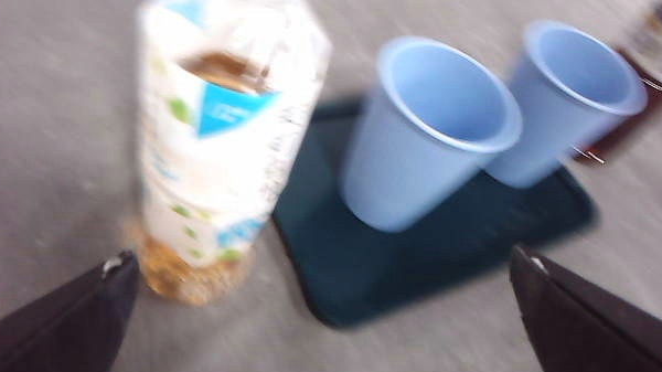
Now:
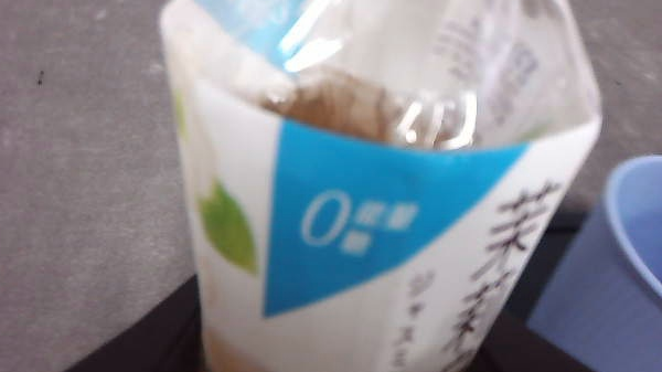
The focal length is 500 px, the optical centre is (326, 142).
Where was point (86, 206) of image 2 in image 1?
out of view
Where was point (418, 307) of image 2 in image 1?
moved
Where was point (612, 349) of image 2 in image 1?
[394, 170]
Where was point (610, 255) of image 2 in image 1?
[387, 109]
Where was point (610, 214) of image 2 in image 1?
[385, 83]
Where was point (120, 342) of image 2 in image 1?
on the gripper
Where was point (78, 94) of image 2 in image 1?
out of view
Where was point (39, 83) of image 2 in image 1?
out of view
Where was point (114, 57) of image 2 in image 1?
out of view
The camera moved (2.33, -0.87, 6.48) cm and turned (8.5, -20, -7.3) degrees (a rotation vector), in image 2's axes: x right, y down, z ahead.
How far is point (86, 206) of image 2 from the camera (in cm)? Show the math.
Match in image 1: out of view, so can't triangulate
Estimated depth ≈ 28.1 cm
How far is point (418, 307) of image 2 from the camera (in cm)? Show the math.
Match in image 1: it moved, so can't triangulate
Estimated depth ≈ 6.2 cm
